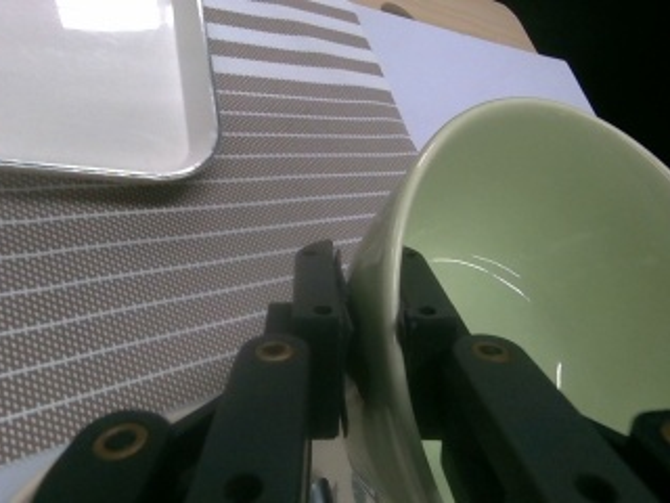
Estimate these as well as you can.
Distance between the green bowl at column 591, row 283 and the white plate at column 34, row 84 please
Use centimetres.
23.4
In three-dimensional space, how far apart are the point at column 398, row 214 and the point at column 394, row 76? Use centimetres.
25.9
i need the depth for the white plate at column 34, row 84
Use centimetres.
17.4
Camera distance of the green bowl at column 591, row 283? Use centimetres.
18.4
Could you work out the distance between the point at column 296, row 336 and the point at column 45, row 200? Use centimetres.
13.4
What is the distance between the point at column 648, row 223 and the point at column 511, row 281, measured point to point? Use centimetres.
5.1
